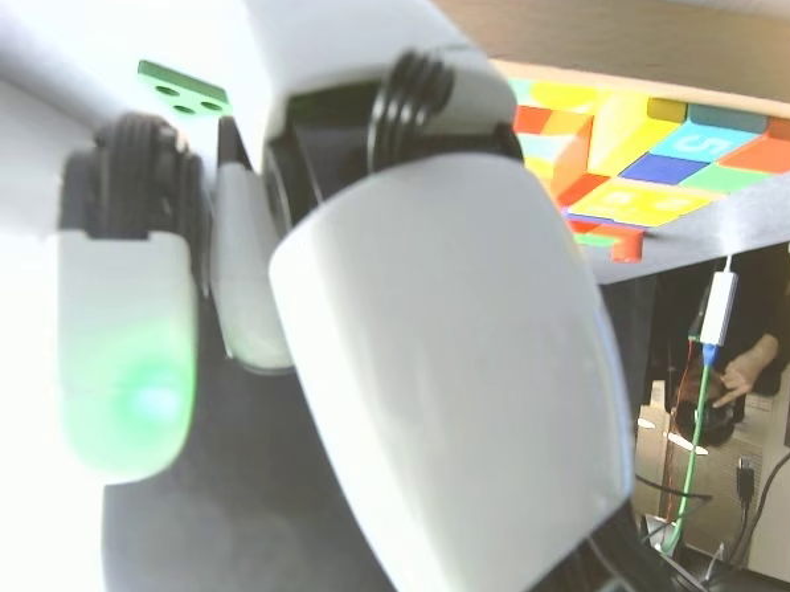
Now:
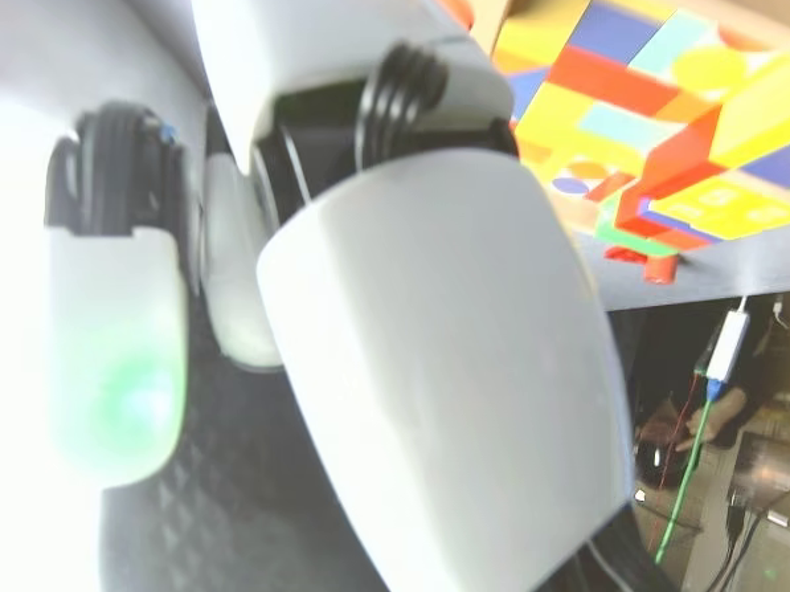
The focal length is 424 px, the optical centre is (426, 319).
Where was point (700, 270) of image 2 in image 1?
[671, 241]
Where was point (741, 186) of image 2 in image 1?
[632, 187]
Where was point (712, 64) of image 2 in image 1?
[564, 87]
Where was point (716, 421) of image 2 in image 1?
[750, 372]
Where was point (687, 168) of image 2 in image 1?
[576, 180]
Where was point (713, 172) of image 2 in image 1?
[600, 181]
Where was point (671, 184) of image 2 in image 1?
[571, 194]
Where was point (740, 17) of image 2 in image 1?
[533, 72]
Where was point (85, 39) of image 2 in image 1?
[41, 162]
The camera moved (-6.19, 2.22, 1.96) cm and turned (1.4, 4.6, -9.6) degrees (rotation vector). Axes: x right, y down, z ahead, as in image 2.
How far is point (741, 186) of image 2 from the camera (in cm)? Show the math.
Match in image 1: (632, 187)
Lens distortion: too large to triangulate
Estimated depth ~ 20.9 cm
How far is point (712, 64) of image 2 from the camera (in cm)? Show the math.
Match in image 1: (564, 87)
Lens distortion: too large to triangulate
Estimated depth ~ 17.6 cm
